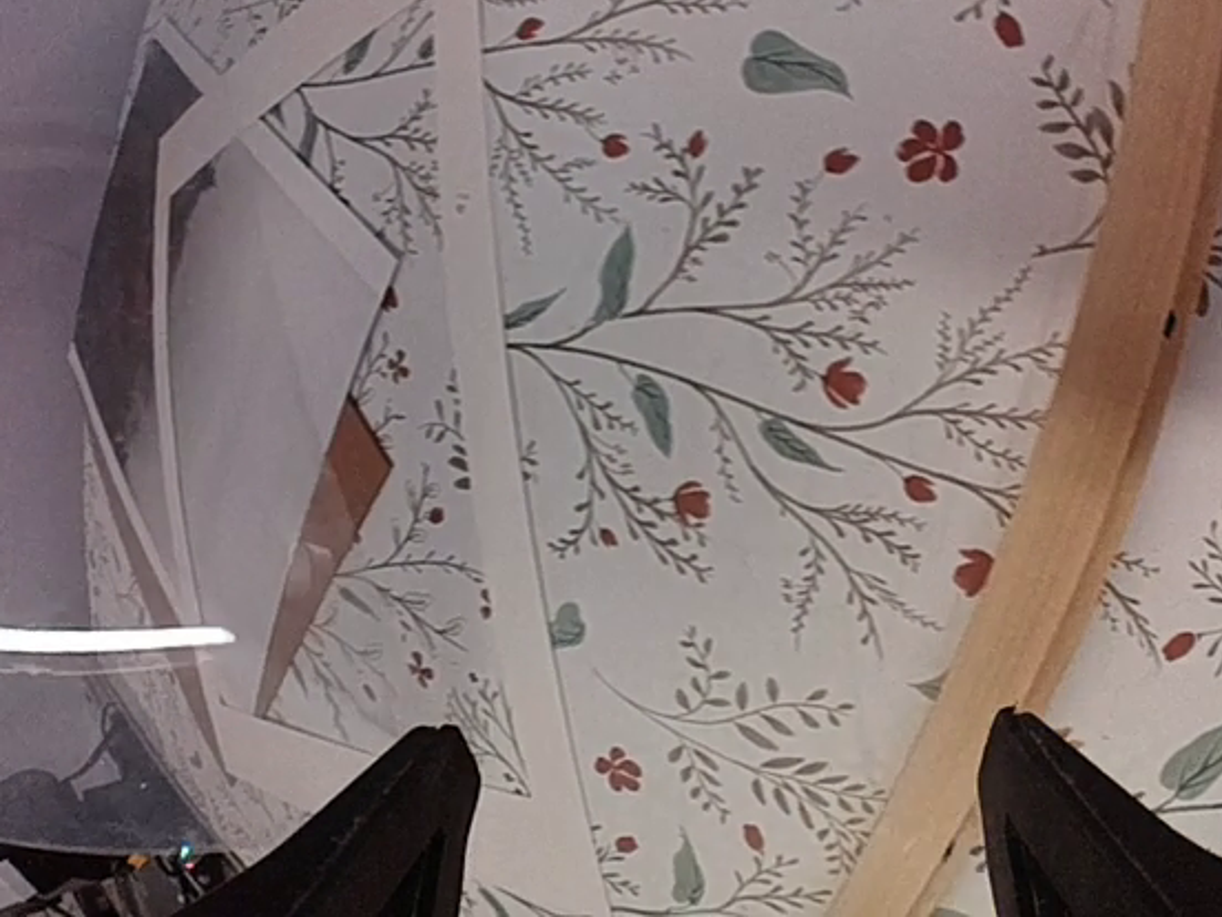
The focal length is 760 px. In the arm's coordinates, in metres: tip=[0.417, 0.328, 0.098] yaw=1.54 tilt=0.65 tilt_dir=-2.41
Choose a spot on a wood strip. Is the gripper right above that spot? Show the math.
Wood strip: at (1050, 568)
Spot straight below the gripper: (897, 597)
Error right in the image: about 0.039 m
Error up in the image: about 0.014 m
Image right, in the arm's axes = (cos(yaw), sin(yaw)) = (cos(1.54), sin(1.54)) = (0.031, 1.000)
Image up, in the arm's axes = (-sin(yaw), cos(yaw)) = (-1.000, 0.031)
Move = error right * image right + error up * image up = 0.039 * (0.031, 1.000) + 0.014 * (-1.000, 0.031) = (-0.013, 0.039) m
Target = tip + move = (0.417, 0.328) + (-0.013, 0.039) = (0.404, 0.367) m
Length of the move = sqrt((-0.013)^2 + 0.039^2) = 0.041 m
Lined up (within 0.02 m)? 0.041 >= 0.02, so no
